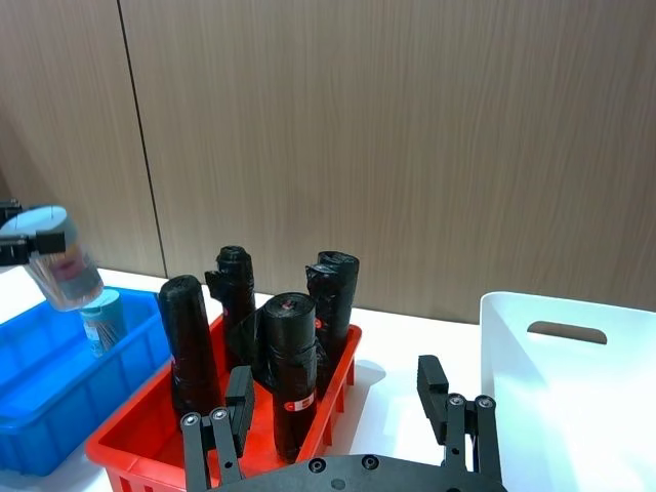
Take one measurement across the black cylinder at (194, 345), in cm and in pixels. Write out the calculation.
Physical span ≈ 3.7 cm
Edges: (170, 349), (210, 343)
Span in pixels = √((210 - 170)² + (349 - 343)²) = 40 px
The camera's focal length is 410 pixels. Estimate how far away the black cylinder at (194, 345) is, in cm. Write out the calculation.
Distance from the camera = focal length × physical span / span in pixels = 410 × 3.7 / 40 = 37.9 cm
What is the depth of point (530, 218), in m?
0.528
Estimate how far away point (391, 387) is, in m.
0.484
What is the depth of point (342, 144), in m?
0.570
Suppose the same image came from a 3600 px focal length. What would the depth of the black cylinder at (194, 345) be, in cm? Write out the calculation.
Distance from the camera = focal length × physical span / span in pixels = 3600 × 3.7 / 40 = 333.0 cm
